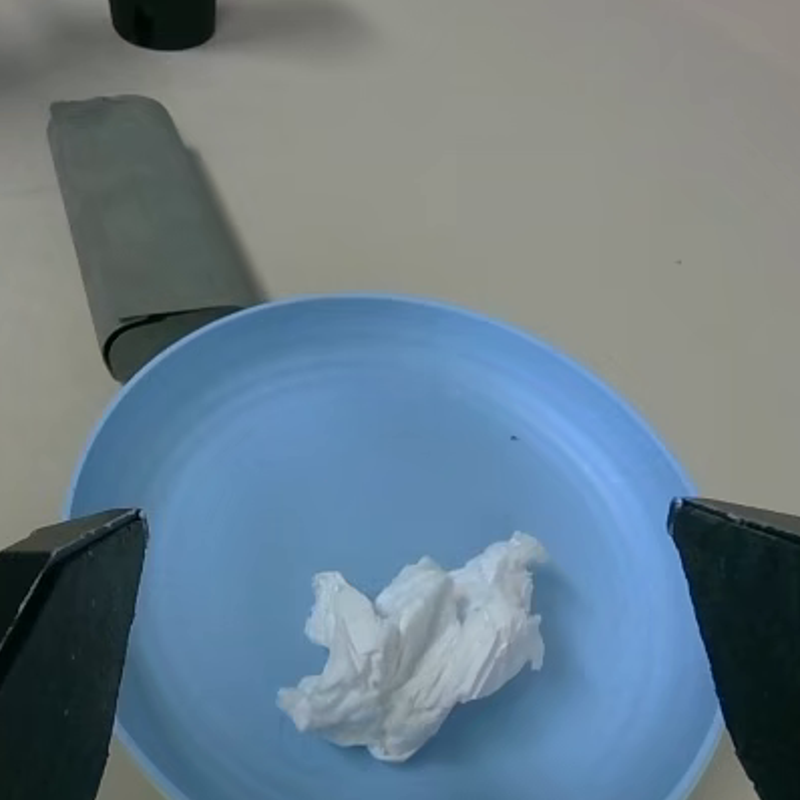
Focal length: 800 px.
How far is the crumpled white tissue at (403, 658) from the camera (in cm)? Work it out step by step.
True size ≈ 6.2 cm
Opposite edges: (300, 680), (538, 630)
Size in pixels = √((538 − 300)² + (680 − 630)²) = 243 px
Depth = focal length × true size ÷ size in pixels = 800 × 6.2 ÷ 243 = 20.4 cm
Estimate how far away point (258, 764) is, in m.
0.198
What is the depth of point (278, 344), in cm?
27.3
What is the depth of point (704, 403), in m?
0.309
